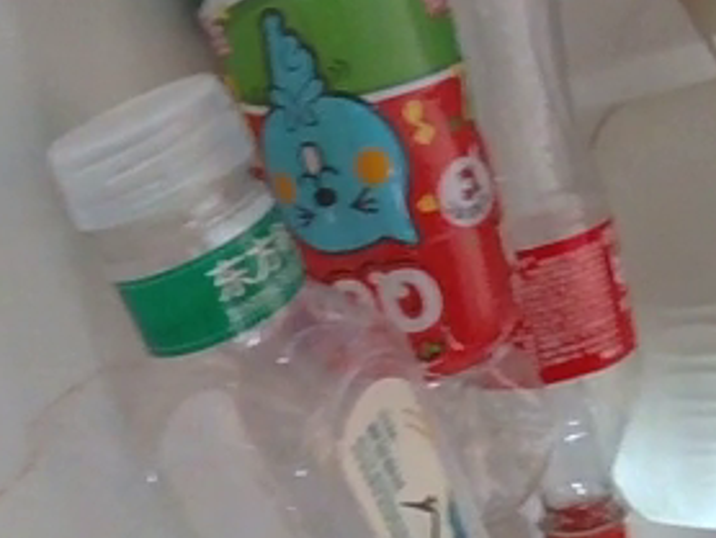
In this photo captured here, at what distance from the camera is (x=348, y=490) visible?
0.210 meters

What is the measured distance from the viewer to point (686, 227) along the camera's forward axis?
1.415 feet

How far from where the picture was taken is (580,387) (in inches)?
13.03

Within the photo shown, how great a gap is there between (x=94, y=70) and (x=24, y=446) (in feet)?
0.293

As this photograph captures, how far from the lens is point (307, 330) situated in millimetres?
217

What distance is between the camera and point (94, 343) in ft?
0.754

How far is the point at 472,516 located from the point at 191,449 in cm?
7.1

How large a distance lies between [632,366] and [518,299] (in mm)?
84

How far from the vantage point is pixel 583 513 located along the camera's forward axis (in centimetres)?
35.7

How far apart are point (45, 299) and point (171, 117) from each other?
5.3cm

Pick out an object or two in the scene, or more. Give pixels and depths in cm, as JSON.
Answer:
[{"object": "slim red-capped bottle", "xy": [552, 250], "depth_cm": 32.1}, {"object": "green-labelled bottle", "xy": [256, 482], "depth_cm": 21.0}]

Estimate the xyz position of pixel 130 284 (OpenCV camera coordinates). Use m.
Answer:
(-0.047, 0.003, 0.207)

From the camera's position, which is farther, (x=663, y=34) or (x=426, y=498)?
(x=663, y=34)

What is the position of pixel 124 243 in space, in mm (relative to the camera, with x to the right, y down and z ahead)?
(-47, -5, 203)

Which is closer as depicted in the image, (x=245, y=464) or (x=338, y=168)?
(x=245, y=464)

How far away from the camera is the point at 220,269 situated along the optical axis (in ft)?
0.669

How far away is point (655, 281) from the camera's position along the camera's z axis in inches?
17.08

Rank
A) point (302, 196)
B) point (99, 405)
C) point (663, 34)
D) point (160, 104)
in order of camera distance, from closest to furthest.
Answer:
point (160, 104), point (99, 405), point (302, 196), point (663, 34)
